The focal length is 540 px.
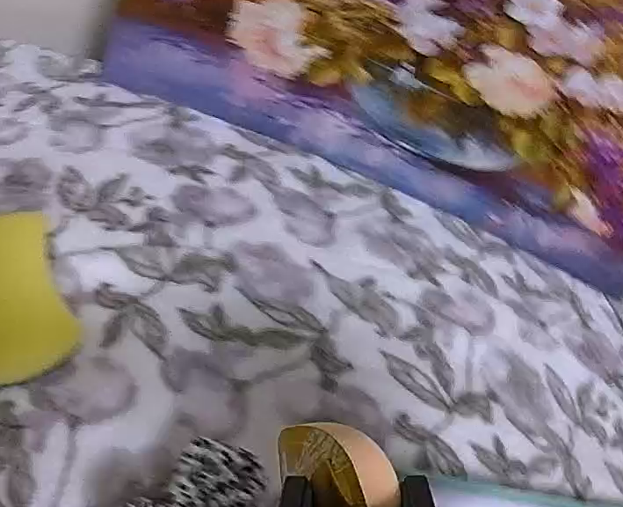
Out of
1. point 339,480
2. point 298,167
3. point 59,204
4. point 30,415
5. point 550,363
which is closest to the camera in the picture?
point 339,480

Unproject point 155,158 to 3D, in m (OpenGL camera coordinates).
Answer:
(-0.131, 0.082, -0.438)

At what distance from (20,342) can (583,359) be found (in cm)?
45.5

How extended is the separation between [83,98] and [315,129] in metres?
0.220

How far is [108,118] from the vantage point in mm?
453

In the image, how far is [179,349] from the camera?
0.330 meters

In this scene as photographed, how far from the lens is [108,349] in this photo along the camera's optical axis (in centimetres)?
31.4

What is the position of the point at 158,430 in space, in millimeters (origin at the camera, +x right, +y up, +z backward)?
(-90, -99, -290)

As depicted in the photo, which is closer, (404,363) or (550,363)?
(404,363)

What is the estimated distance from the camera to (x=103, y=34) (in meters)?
0.519

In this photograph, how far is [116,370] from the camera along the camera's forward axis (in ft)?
1.004

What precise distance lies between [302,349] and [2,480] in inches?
8.24

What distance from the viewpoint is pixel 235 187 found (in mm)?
443

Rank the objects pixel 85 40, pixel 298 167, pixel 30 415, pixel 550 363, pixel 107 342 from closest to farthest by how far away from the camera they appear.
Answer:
pixel 30 415 < pixel 107 342 < pixel 550 363 < pixel 298 167 < pixel 85 40

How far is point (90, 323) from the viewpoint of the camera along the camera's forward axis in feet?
1.052

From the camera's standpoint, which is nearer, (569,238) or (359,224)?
(359,224)

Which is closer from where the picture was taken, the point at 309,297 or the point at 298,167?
the point at 309,297

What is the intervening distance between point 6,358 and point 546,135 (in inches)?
17.91

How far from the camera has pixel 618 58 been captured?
1.294ft

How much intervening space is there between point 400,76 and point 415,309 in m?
0.203

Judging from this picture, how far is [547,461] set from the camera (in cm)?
36.2

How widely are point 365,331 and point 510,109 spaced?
23.9 centimetres

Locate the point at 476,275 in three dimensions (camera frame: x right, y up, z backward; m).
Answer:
(0.148, -0.018, -0.470)
